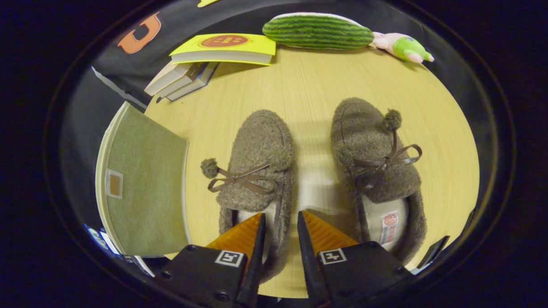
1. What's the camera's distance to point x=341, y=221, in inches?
~5.4in
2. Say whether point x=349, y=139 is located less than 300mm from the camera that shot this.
Yes
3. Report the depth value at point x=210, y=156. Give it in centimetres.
~23.3cm
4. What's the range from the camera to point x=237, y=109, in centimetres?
~26.2cm
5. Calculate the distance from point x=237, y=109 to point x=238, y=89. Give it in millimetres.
~74mm
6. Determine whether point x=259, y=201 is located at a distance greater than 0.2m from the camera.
No
